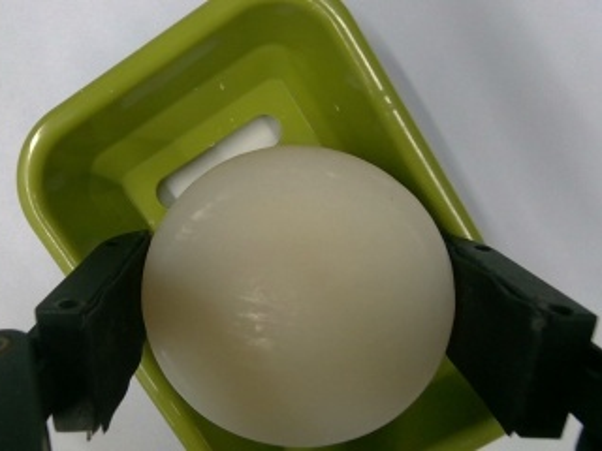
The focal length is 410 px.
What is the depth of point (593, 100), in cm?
12.1
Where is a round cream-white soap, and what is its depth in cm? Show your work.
Position in the image: (298, 294)
Edges: (143, 296), (452, 296)
Span in pixels = 452 − 143 = 309 px
True span ≈ 5.9 cm
Distance = focal length × true span / span in pixels = 410 × 5.9 / 309 = 7.8 cm
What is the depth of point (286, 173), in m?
0.08
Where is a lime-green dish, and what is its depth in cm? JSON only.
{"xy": [256, 59], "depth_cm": 11.1}
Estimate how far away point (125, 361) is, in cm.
7.7
